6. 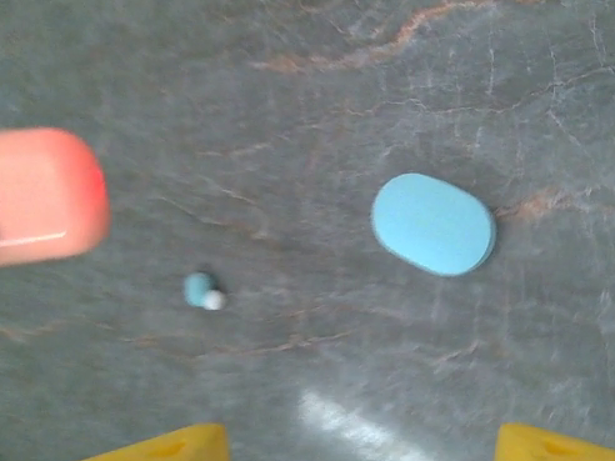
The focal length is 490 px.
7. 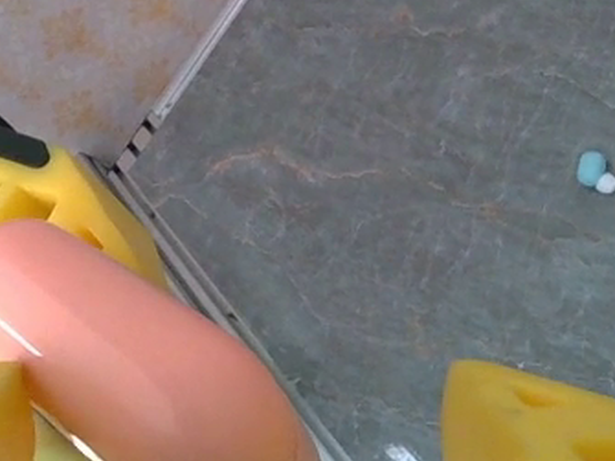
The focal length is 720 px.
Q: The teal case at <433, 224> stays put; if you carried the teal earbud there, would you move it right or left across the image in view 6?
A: right
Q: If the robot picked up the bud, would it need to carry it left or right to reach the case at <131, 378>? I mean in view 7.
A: left
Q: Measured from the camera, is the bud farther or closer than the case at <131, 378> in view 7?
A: farther
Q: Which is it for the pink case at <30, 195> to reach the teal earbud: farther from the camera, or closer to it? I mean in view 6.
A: farther
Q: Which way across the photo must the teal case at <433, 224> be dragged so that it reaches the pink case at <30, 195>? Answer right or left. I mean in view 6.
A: left
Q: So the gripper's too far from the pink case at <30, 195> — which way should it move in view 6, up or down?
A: up
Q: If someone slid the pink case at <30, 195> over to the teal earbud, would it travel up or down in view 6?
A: down
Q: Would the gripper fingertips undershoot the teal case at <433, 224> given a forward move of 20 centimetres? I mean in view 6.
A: no
